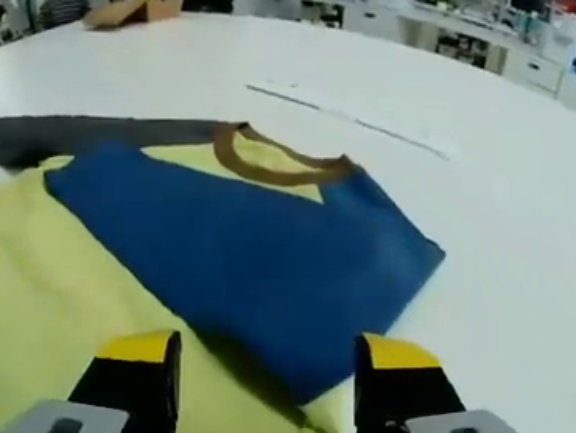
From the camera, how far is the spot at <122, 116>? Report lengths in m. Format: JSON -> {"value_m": 0.358}
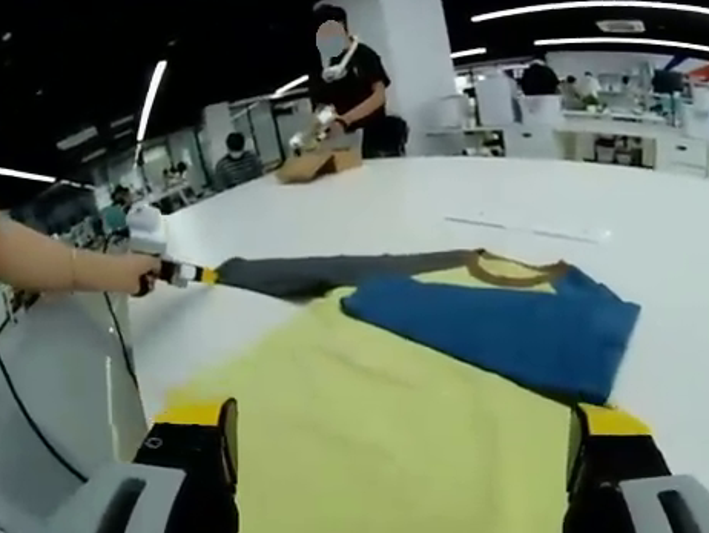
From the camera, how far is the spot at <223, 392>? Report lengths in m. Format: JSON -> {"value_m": 0.296}
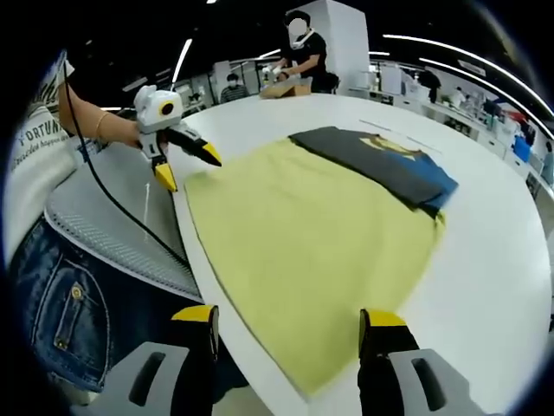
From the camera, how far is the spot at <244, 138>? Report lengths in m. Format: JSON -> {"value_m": 0.445}
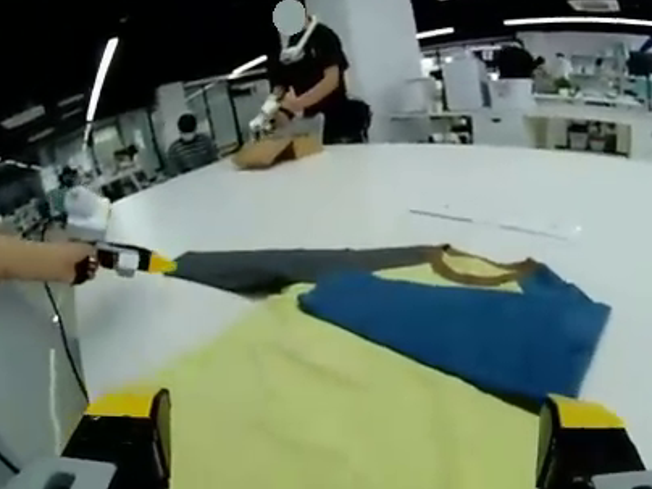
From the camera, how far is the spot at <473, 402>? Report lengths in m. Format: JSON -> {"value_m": 0.218}
